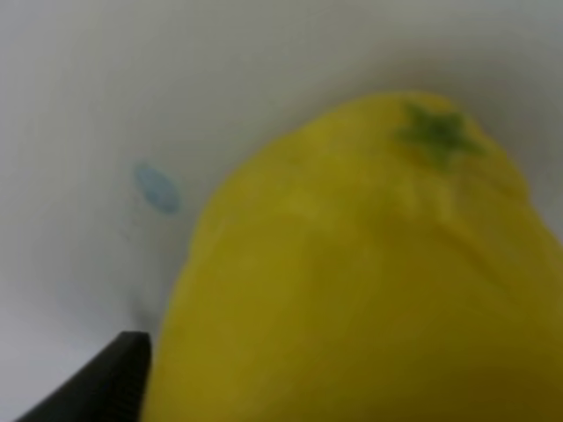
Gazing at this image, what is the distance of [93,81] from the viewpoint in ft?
0.35

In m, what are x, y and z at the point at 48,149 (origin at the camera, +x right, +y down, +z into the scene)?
(-0.049, -0.013, 0.115)

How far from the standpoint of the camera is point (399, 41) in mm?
101

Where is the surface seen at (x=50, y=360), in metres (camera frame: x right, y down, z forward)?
(-0.066, 0.044, 0.155)

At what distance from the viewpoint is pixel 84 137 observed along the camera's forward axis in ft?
0.37

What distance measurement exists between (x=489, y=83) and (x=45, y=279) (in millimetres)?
113

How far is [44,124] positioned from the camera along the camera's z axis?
11.1cm

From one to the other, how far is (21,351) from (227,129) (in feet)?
0.31

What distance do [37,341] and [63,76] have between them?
81mm

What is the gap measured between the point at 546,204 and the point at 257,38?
0.07m

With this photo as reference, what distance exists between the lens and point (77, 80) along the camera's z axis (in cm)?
10.6

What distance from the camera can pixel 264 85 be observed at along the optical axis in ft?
0.35

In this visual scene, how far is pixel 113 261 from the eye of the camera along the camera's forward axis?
0.13 meters

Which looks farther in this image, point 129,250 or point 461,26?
point 129,250

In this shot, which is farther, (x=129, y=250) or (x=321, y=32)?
(x=129, y=250)

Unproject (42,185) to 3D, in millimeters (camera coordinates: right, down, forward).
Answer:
(-53, -5, 120)

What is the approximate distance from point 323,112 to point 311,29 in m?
0.02

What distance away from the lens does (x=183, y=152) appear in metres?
0.12

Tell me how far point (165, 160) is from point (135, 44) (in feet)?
0.08

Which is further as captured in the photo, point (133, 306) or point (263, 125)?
point (133, 306)

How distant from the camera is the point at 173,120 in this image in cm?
11.0
